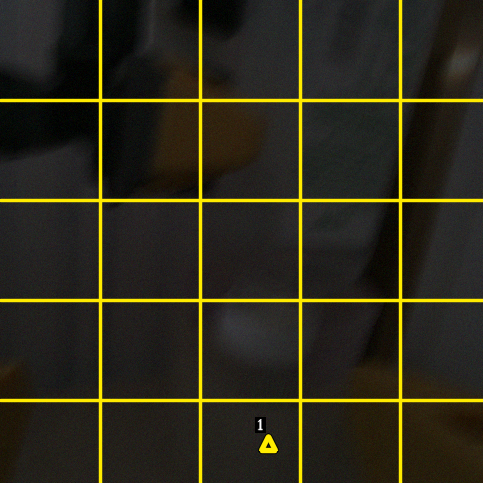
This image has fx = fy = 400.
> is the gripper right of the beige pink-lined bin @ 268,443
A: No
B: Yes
A: No
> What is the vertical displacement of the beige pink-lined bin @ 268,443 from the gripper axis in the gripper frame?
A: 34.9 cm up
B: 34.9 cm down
B: 34.9 cm down
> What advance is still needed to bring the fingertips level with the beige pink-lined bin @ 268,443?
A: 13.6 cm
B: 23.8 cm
B: 23.8 cm
